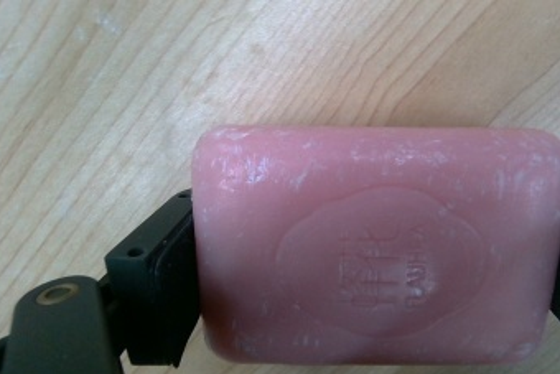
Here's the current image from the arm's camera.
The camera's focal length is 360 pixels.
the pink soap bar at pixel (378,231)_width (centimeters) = 5
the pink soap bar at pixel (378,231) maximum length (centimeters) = 7
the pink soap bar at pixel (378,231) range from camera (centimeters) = 6
